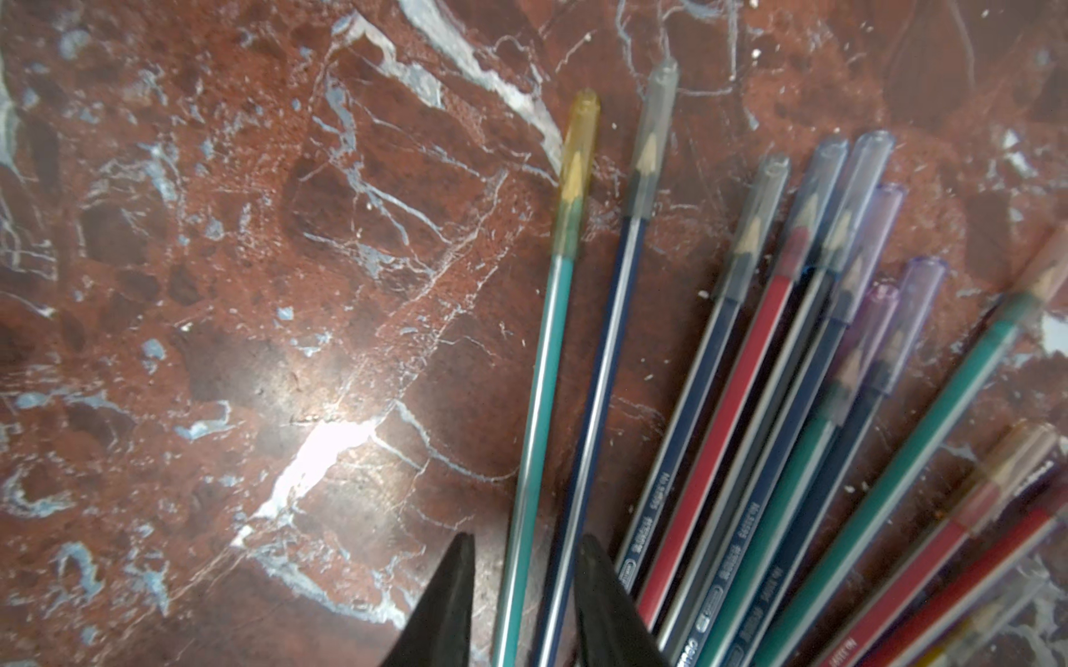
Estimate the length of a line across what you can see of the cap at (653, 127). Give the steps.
Actual size ≈ 5.1 cm
Edges: (636, 216), (667, 57)
Size in the image = √((667 − 636)² + (216 − 57)²) = 162 px
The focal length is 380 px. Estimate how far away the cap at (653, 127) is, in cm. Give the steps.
Distance = focal length × actual size ÷ size in the image = 380 × 5.1 ÷ 162 = 12.0 cm
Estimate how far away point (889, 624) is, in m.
0.127
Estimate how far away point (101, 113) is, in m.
0.106
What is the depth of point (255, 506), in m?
0.113
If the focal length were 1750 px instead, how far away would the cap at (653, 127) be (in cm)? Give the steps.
Distance = focal length × actual size ÷ size in the image = 1750 × 5.1 ÷ 162 = 55.1 cm
